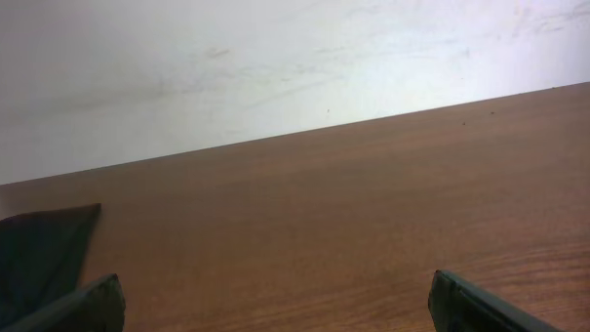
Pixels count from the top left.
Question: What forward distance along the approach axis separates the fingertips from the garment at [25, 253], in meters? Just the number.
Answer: 0.233

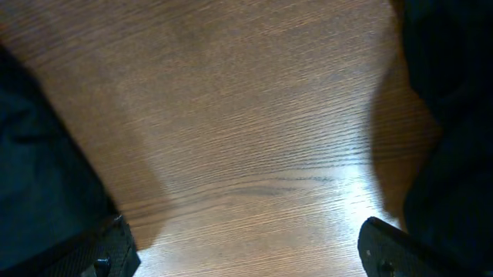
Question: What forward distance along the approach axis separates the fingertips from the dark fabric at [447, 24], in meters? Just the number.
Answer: 0.108

